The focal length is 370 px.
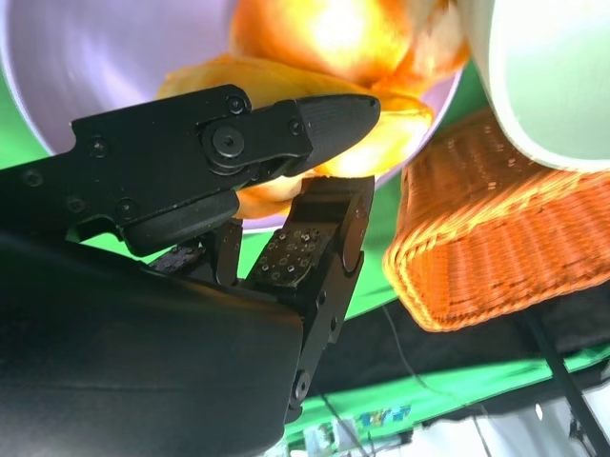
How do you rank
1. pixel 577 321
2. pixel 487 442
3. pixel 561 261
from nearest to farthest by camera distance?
pixel 561 261
pixel 577 321
pixel 487 442

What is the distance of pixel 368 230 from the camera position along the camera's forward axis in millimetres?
327

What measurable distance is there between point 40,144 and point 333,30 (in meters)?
0.155

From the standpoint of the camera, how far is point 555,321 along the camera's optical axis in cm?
66.6

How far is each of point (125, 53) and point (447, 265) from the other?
11.87 inches

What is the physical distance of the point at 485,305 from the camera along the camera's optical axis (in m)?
0.322

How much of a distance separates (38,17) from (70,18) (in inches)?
0.41

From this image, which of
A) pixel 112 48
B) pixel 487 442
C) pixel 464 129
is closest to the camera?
pixel 112 48

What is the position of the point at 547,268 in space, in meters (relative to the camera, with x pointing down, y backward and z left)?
(0.035, -0.306, -0.199)

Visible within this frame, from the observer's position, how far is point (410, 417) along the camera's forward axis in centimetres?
92.5

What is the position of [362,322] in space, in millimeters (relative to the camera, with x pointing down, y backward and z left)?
(195, -756, -109)

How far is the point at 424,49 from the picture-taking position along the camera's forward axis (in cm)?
13.2

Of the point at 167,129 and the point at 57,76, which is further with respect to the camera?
the point at 57,76

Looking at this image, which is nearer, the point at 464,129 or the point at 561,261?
the point at 464,129

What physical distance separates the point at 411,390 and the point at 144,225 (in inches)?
29.78

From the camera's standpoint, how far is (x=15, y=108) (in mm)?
166

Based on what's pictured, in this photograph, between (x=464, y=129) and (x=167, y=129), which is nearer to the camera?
(x=167, y=129)

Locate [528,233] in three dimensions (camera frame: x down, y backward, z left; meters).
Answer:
(0.006, -0.318, -0.190)

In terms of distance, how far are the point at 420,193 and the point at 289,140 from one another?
0.149 metres

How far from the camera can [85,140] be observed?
0.067 meters

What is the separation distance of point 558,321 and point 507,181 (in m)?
0.624

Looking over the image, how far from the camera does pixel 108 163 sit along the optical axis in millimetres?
68

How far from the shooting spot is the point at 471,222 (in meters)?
0.188
